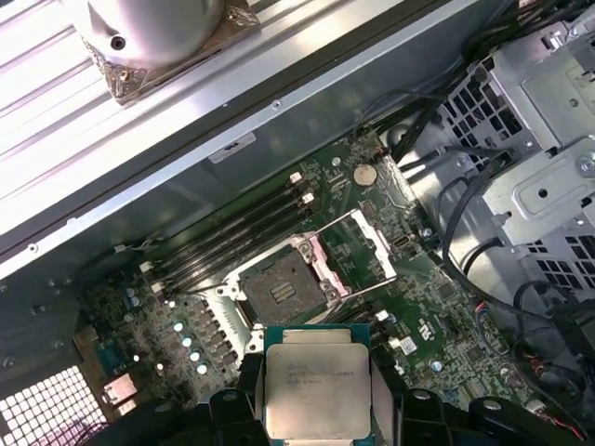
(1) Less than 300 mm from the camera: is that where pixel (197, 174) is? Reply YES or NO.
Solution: YES.
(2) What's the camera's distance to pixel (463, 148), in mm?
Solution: 326 mm.
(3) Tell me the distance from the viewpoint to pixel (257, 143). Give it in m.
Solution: 0.234 m.
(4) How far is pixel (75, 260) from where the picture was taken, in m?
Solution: 0.252 m.
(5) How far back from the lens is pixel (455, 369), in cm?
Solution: 31.3 cm.
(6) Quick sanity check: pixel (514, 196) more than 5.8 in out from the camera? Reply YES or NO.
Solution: YES.
